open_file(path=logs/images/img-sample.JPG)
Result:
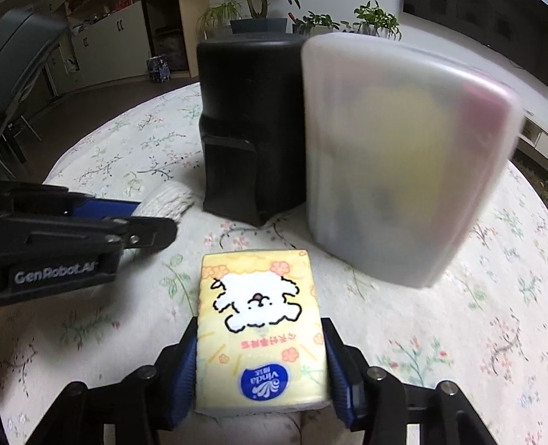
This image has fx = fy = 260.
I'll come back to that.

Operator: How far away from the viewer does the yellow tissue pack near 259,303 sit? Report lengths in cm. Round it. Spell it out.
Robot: Ten centimetres
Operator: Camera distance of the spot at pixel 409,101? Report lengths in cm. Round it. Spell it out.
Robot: Eight centimetres
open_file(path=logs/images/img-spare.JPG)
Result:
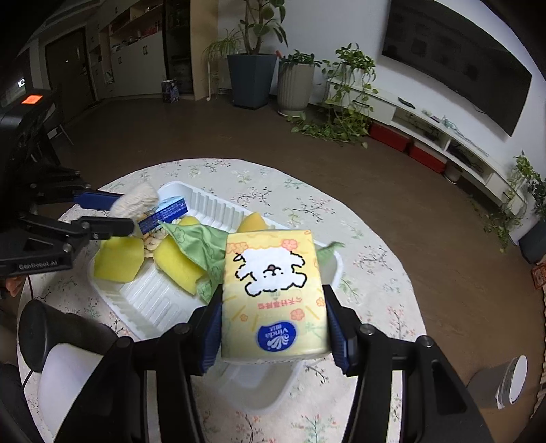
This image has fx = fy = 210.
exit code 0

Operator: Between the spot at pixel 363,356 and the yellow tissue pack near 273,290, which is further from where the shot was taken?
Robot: The yellow tissue pack near 273,290
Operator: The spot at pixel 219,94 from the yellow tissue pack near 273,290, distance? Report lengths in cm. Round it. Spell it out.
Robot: Two hundred forty-five centimetres
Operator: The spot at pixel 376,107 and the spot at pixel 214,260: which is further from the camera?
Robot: The spot at pixel 376,107
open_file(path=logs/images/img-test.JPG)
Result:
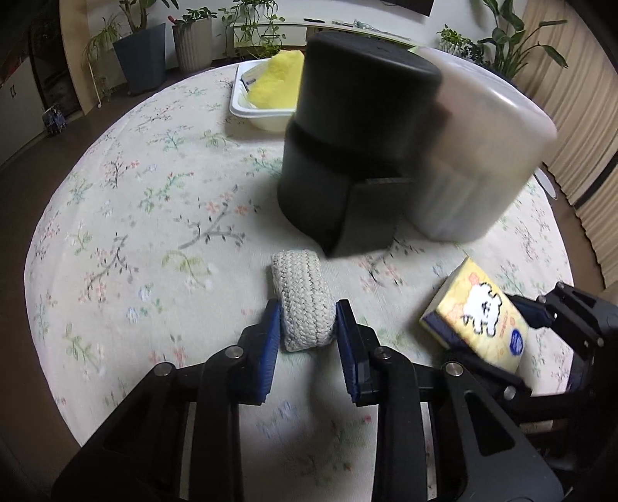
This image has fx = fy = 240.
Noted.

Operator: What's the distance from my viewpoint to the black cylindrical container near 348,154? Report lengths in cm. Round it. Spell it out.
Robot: Ten centimetres
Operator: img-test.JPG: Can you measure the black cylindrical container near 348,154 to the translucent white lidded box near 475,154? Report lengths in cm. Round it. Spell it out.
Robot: Seven centimetres
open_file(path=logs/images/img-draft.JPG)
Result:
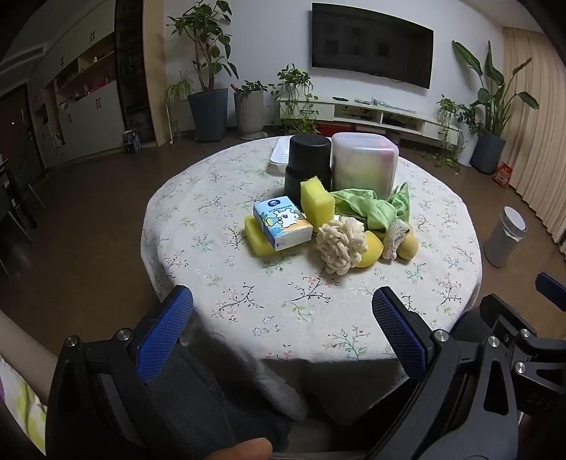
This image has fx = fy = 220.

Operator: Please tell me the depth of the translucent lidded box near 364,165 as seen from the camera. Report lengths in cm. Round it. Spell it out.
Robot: Thirty-one centimetres
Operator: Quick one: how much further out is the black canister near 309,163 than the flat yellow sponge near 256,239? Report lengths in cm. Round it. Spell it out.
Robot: Five centimetres
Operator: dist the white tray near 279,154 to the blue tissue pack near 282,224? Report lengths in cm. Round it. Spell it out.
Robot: Thirty centimetres
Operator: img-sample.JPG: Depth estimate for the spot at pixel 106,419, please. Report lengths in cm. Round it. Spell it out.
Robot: Five centimetres
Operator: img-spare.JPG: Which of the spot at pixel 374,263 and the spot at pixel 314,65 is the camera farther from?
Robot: The spot at pixel 314,65
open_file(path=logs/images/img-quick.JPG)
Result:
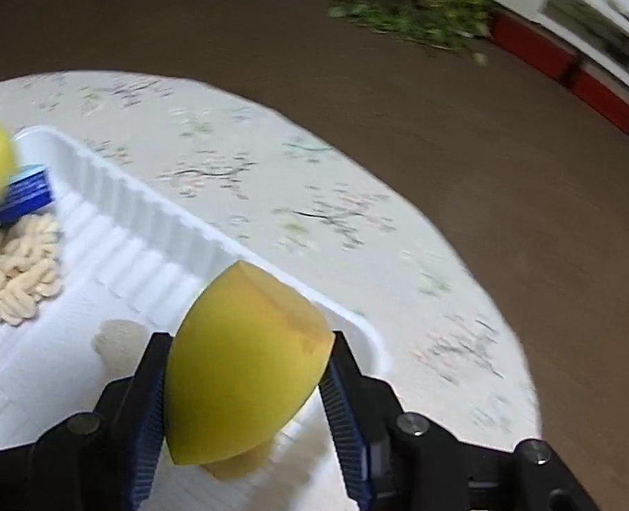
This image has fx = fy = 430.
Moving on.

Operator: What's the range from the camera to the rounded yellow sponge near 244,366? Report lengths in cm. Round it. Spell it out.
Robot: Nine centimetres
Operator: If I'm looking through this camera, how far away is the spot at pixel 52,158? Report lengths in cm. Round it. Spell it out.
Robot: Twenty-five centimetres
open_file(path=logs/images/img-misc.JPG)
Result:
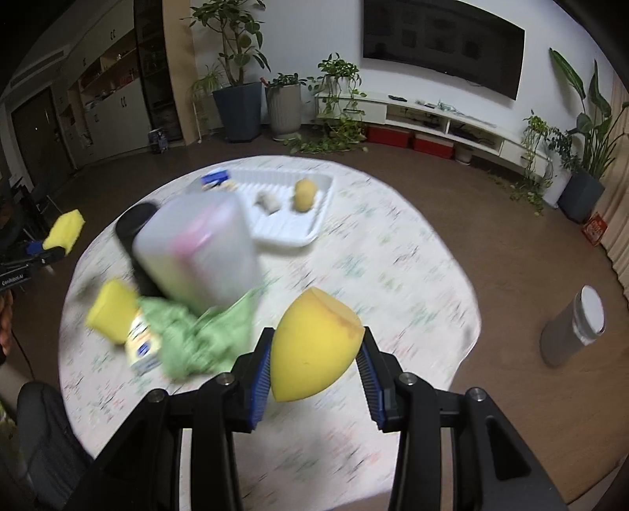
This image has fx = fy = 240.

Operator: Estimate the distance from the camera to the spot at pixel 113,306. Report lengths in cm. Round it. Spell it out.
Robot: Twenty centimetres
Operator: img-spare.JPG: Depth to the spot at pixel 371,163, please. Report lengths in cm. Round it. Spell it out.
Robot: One hundred twenty-four centimetres
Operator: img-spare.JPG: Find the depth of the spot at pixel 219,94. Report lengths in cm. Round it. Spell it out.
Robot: One hundred eighty-six centimetres
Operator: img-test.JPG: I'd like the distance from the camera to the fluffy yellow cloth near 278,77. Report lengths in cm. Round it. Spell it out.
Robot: Eighteen centimetres
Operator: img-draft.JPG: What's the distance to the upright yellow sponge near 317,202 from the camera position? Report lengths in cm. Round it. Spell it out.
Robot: Twenty-six centimetres
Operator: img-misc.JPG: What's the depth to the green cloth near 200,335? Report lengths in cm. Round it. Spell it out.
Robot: Twenty centimetres
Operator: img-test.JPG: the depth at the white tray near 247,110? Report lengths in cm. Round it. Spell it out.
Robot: Seventeen centimetres
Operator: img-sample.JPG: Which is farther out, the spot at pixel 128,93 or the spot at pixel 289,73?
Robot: The spot at pixel 128,93
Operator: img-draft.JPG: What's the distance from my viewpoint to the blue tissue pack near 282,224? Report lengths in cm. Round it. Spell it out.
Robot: Twenty-seven centimetres
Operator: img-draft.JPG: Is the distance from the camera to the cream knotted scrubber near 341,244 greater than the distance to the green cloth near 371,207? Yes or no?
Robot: No
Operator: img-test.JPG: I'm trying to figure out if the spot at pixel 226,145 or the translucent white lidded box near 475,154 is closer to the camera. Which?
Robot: The translucent white lidded box near 475,154
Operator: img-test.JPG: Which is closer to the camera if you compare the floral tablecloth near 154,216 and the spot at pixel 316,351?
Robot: The spot at pixel 316,351
